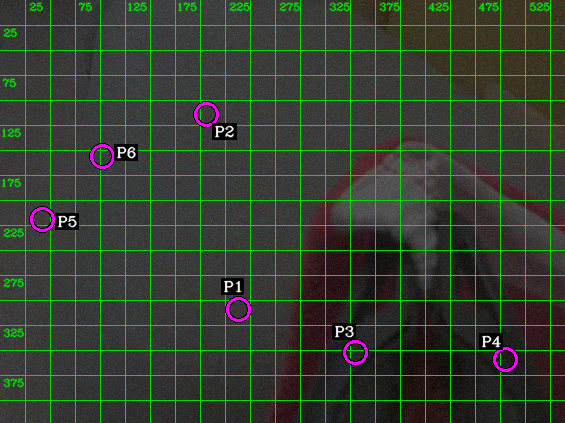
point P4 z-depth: 2.8 inches.
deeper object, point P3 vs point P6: Point P6.
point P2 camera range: 27.8 inches.
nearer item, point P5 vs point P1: Point P1.
